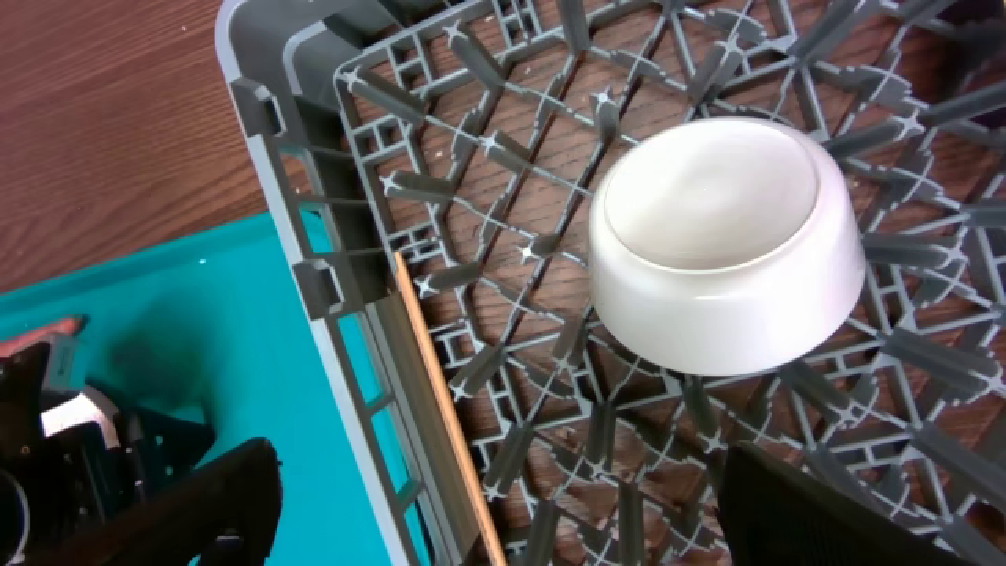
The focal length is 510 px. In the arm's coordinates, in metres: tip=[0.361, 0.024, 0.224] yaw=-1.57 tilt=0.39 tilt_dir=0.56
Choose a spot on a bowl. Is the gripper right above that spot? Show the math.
Bowl: at (726, 291)
Where the gripper would land: (578, 300)
Offset right in the image ~ 0.061 m
Offset up in the image ~ 0.022 m
Image right, in the arm's axes = (cos(yaw), sin(yaw)) = (cos(-1.57), sin(-1.57)) = (0.001, -1.000)
Image up, in the arm's axes = (-sin(yaw), cos(yaw)) = (1.000, 0.001)
Move = offset right * image right + offset up * image up = 0.061 * (0.001, -1.000) + 0.022 * (1.000, 0.001) = (0.022, -0.061) m
New position = tip + move = (0.361, 0.024) + (0.022, -0.061) = (0.383, -0.037) m
Distance to move = sqrt(0.022**2 + (-0.061)**2) = 0.065 m
Lined up (within 0.02 m)? 0.065 >= 0.02, so no
